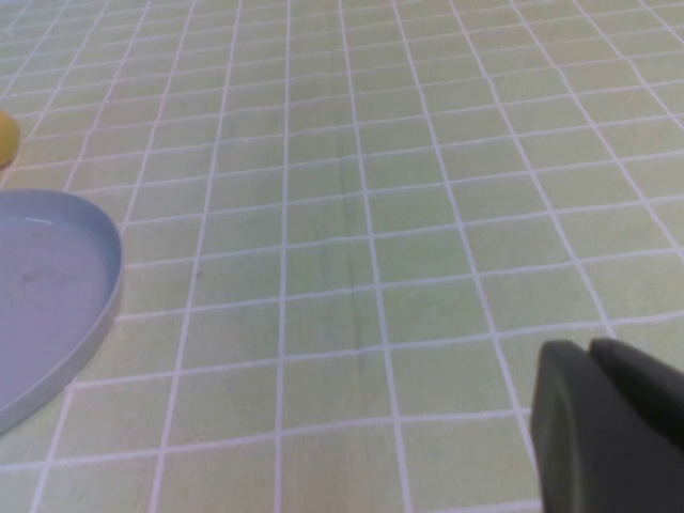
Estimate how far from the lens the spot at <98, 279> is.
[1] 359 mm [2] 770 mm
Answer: [1] 359 mm
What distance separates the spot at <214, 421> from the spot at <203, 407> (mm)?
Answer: 10 mm
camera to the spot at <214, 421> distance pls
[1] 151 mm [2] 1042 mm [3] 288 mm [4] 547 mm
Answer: [3] 288 mm
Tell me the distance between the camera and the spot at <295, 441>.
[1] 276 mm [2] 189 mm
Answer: [1] 276 mm
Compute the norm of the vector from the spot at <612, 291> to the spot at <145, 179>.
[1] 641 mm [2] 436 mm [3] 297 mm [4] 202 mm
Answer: [3] 297 mm
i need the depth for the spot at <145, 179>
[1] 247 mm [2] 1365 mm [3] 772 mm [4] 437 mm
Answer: [4] 437 mm
